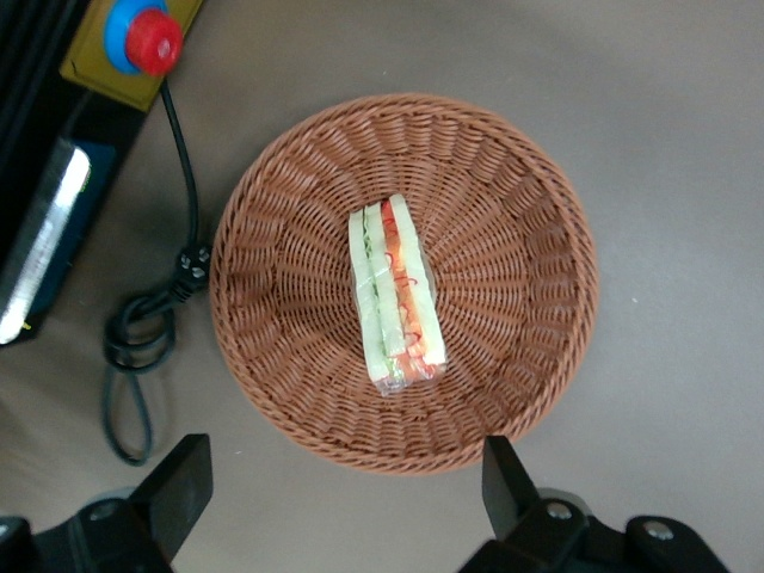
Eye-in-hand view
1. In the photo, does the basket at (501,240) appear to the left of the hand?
no
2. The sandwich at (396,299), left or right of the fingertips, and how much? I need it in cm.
right by 2.1
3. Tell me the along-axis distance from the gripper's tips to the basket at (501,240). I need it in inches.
8.9
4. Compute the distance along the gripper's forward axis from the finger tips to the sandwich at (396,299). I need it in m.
0.149
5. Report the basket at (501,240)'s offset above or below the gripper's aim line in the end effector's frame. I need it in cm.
up by 5.8
